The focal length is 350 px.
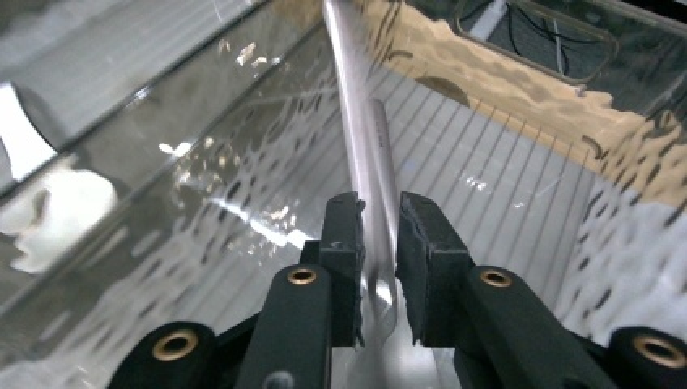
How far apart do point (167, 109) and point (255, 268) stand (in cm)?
7.9

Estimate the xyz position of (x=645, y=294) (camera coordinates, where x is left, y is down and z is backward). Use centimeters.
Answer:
(-10.4, 3.4, -12.0)

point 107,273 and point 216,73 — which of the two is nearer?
point 107,273

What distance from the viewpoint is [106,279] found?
10.3 centimetres

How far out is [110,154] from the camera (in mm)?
115

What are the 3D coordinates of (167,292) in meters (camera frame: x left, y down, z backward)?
(0.071, 0.040, -0.141)

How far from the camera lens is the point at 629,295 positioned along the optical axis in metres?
0.127

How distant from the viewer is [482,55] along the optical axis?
0.218 metres

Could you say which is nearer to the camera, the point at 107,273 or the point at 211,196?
the point at 107,273

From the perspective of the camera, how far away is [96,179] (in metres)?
0.115

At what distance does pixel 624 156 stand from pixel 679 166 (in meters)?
0.049

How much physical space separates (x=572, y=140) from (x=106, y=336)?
258mm

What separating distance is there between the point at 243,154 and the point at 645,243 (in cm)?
15.9

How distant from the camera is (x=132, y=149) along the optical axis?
12.2cm

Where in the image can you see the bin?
(504,185)

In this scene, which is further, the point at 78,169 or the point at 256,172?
the point at 256,172

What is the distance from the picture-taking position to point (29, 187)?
9.8 centimetres

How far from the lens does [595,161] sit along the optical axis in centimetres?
21.2
